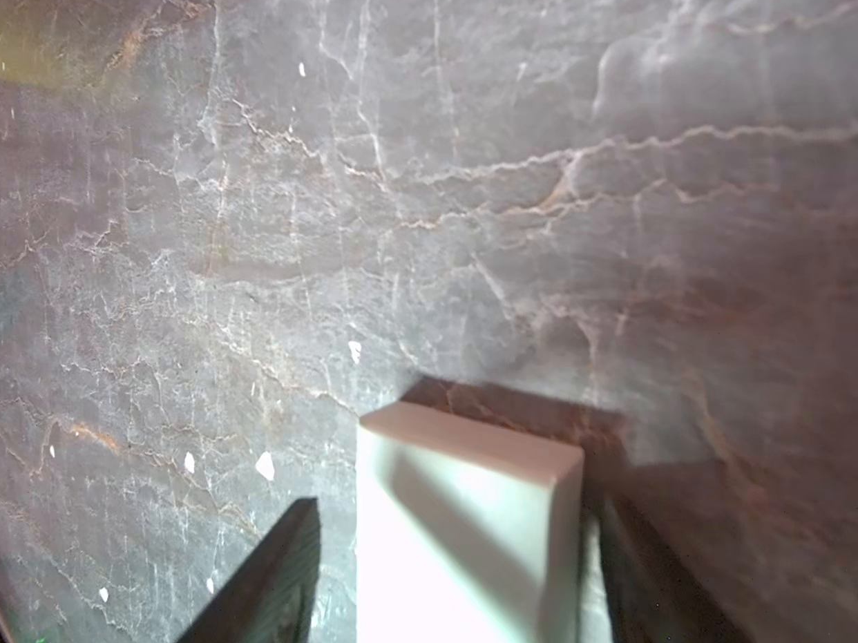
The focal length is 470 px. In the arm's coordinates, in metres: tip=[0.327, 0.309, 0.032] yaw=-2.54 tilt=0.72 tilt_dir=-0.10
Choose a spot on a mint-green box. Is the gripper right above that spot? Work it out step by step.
Mint-green box: at (458, 584)
Spot straight below the gripper: (454, 529)
Gap right in the picture ≈ 0.000 m
Gap up in the picture ≈ -0.011 m
Picture right, in the arm's axes = (cos(yaw), sin(yaw)) = (cos(-2.54), sin(-2.54)) = (-0.824, -0.566)
Picture up, in the arm's axes = (-sin(yaw), cos(yaw)) = (0.566, -0.824)
Move = gap right × picture right + gap up × picture up = 0.000 × (-0.824, -0.566) + (-0.011) × (0.566, -0.824) = (-0.006, 0.009) m
New position = tip + move = (0.327, 0.309) + (-0.006, 0.009) = (0.321, 0.318) m
Distance to move = √((-0.006)² + 0.009²) = 0.011 m
Lined up (within 0.02 m)? 0.011 < 0.02, so yes
